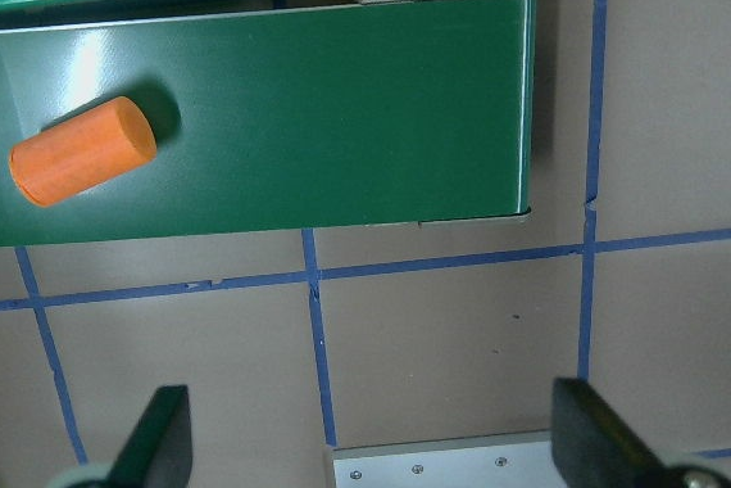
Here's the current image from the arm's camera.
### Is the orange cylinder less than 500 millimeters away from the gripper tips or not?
yes

